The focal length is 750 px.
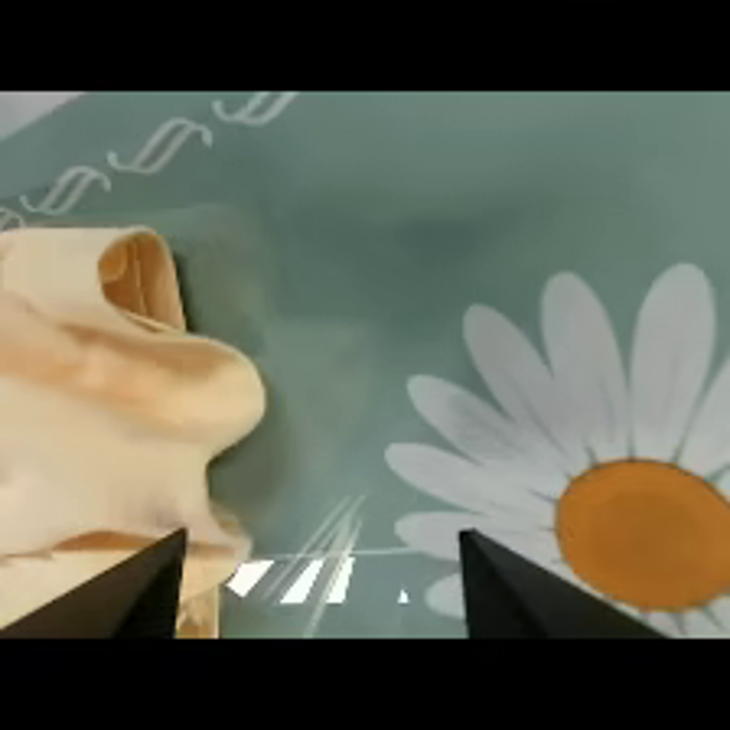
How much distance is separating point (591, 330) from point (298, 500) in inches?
3.87

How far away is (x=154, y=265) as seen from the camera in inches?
7.94

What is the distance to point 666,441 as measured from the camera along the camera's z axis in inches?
6.51

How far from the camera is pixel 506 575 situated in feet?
0.534

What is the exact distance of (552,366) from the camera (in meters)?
0.172

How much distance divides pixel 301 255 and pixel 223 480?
8.3 cm

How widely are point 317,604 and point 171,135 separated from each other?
145 millimetres

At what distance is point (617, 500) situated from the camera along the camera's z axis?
6.97 inches

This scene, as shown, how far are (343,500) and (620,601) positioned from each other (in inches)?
3.01

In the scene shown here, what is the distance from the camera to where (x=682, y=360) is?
0.157 metres

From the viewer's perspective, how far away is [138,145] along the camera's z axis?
195 millimetres

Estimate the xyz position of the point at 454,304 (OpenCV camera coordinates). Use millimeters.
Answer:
(32, -24, 176)

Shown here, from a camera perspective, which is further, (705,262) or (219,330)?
(219,330)

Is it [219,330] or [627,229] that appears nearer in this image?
[627,229]

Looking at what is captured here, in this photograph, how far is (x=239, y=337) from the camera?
20.9cm

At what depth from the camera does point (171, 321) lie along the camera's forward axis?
20.6 cm

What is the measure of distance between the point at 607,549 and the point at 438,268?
0.080 meters

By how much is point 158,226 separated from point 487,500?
0.375ft

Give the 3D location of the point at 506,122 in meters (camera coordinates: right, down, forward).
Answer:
(0.039, -0.058, 0.153)

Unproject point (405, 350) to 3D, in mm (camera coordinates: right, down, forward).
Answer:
(22, -14, 187)
